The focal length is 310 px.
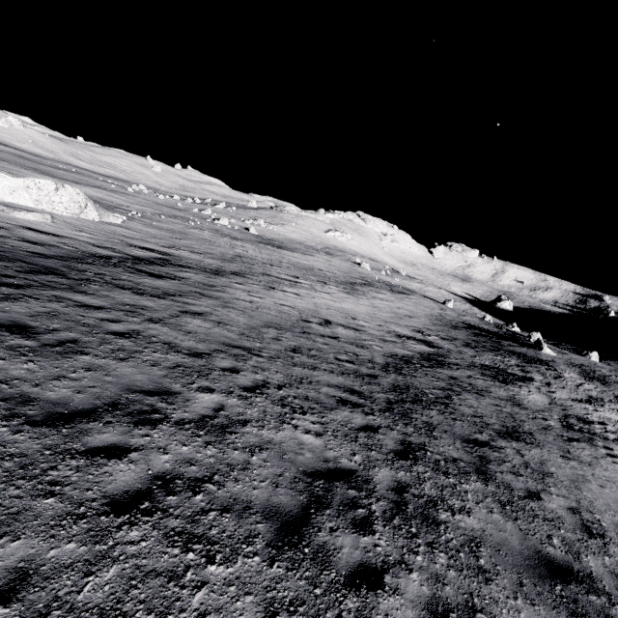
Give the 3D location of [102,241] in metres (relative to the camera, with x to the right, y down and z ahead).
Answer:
(-12.96, -4.22, 19.42)

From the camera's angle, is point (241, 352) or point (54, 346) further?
point (241, 352)

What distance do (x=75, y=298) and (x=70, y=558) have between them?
29.4 ft

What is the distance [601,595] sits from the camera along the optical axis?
16.9 ft

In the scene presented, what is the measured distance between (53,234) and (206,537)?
2003 centimetres

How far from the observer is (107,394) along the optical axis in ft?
20.0

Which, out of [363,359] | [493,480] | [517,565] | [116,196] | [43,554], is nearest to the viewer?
[43,554]

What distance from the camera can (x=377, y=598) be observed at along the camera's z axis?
3908mm

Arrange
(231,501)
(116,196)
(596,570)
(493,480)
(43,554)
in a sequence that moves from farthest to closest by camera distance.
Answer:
(116,196), (493,480), (596,570), (231,501), (43,554)

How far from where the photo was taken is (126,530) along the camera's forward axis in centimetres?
372

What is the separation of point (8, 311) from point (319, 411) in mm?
8431

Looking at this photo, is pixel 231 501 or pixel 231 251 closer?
pixel 231 501

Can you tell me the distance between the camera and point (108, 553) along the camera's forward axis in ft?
11.2

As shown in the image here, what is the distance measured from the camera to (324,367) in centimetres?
1141

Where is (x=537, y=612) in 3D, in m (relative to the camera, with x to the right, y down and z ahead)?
(3.28, 4.37, 4.44)

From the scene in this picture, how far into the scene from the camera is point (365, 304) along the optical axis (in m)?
28.2

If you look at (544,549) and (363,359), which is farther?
(363,359)

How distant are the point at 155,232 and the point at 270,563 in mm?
31683

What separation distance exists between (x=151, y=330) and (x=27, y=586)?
7330 mm

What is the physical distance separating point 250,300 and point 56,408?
12.3 m

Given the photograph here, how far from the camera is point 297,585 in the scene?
3746 millimetres

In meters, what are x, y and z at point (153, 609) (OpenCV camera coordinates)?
(-1.55, 2.98, 3.07)

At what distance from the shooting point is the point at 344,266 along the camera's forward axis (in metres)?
56.6
